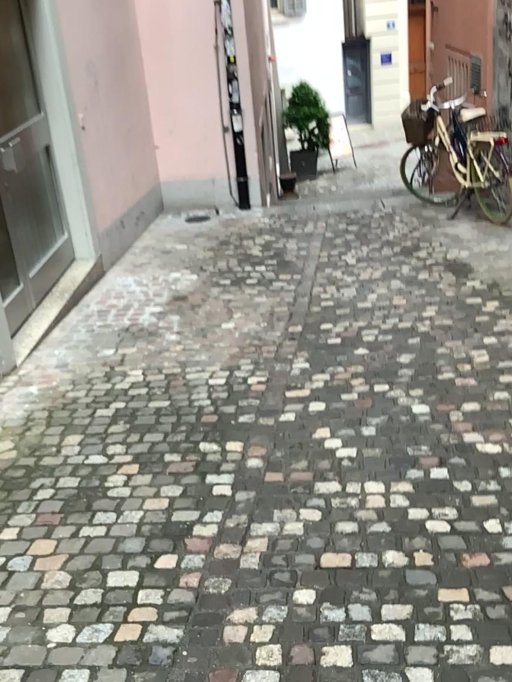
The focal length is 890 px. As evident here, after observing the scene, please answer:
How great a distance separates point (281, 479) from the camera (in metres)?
3.44

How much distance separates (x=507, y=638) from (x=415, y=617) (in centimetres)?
26

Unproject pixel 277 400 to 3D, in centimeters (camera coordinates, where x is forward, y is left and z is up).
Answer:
(425, -10, -29)

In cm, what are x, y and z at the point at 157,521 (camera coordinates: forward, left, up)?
(319, 35, -65)

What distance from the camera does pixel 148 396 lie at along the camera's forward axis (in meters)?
4.42

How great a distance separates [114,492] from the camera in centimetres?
343

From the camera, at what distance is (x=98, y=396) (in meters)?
4.47

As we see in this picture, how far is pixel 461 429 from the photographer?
3754 mm

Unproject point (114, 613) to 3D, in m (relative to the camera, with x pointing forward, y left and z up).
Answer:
(2.63, 0.41, -0.80)

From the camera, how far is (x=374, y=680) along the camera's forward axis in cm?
227

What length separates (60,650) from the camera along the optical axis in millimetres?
2464

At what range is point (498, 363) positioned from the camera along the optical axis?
4.42 meters

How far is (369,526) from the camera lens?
3.07 m
